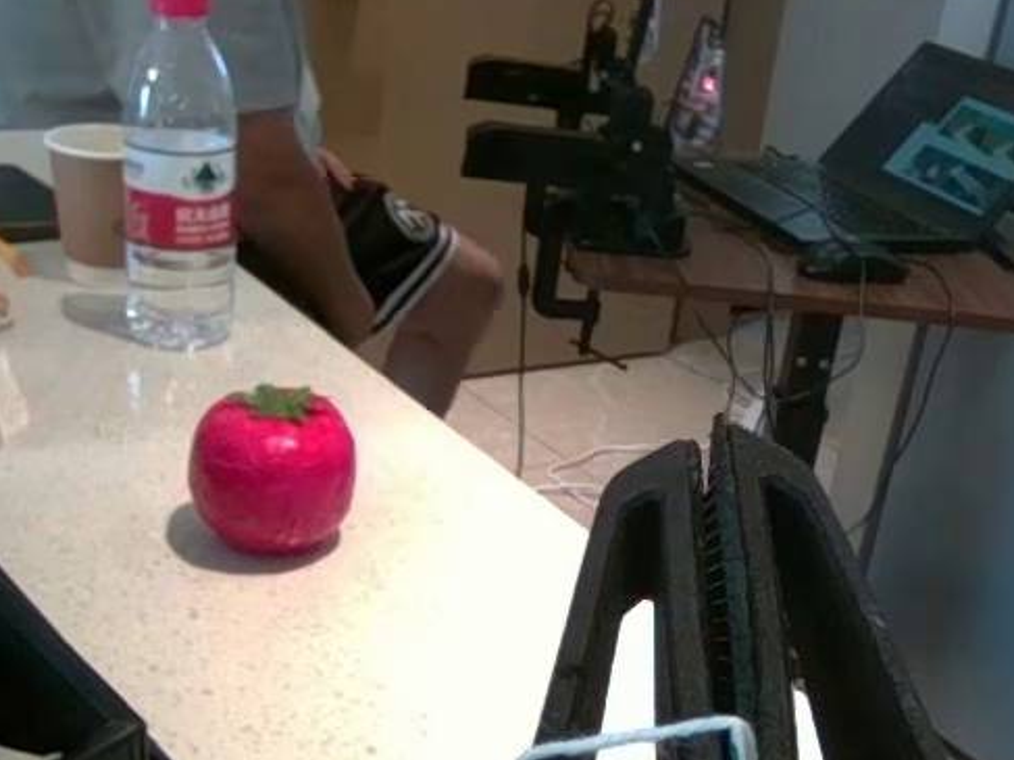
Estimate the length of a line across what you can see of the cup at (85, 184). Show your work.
Real size ≈ 10.2 cm
Edge pixels: (83, 125), (89, 283)
Apparent size = sqrt((89 - 83)^2 + (283 - 125)^2) = 158 px
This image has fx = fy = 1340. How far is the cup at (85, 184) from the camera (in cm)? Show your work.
Distance = focal length * real size / apparent size = 1340 * 10.2 / 158 = 86.5 cm
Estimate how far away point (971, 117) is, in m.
1.501
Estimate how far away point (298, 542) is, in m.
0.604
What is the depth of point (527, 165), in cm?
127.7
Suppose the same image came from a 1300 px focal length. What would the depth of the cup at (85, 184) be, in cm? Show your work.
Distance = focal length * real size / apparent size = 1300 * 10.2 / 158 = 83.9 cm
